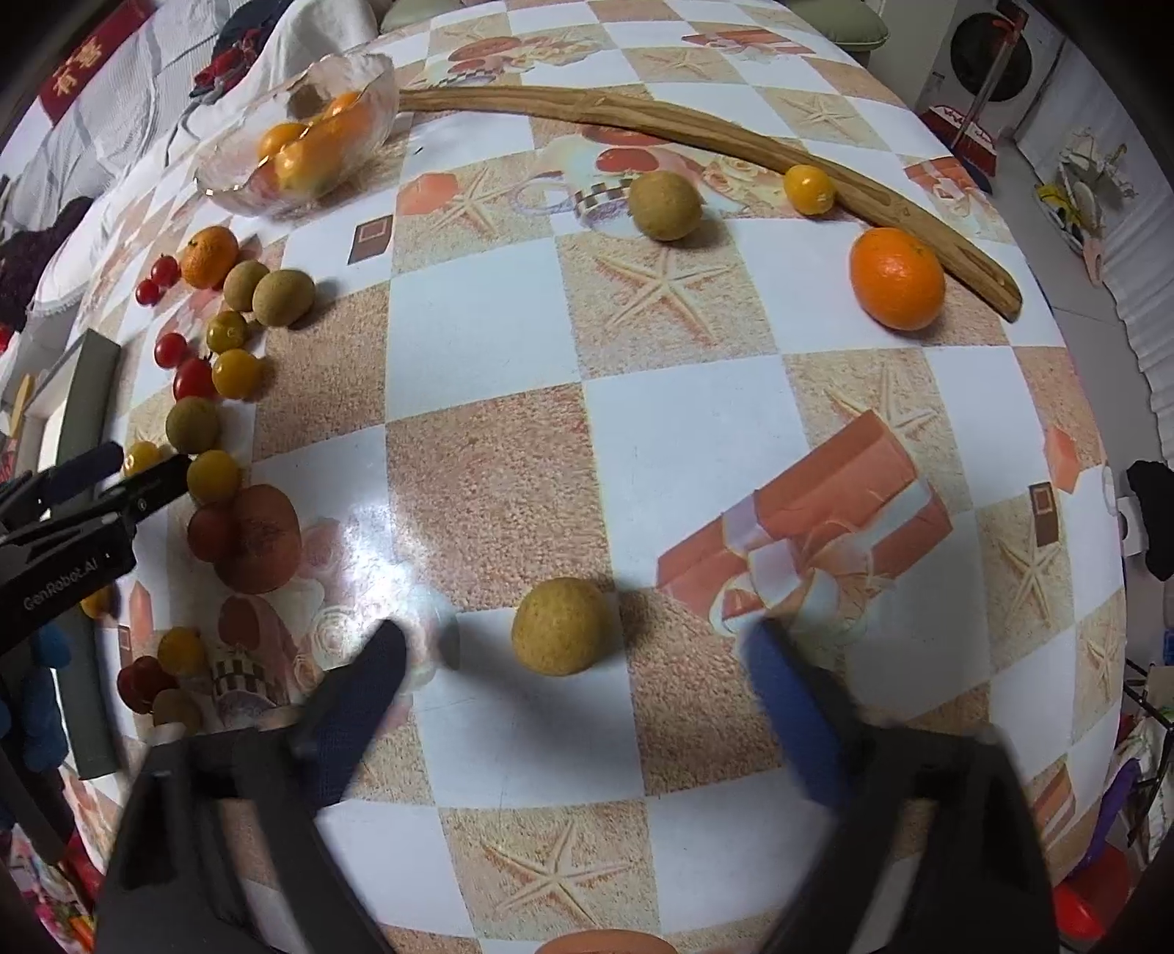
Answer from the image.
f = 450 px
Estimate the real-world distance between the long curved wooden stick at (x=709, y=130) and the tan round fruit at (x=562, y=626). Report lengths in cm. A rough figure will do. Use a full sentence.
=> The real-world distance between the long curved wooden stick and the tan round fruit is approximately 21 cm.
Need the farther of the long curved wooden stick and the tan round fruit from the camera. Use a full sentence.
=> Looking at the long curved wooden stick and the tan round fruit, the one further back is the long curved wooden stick.
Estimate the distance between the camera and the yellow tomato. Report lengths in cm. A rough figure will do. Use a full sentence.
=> Measured from the camera, the yellow tomato is 13 cm away.
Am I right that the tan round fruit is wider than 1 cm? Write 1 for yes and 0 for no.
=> 1
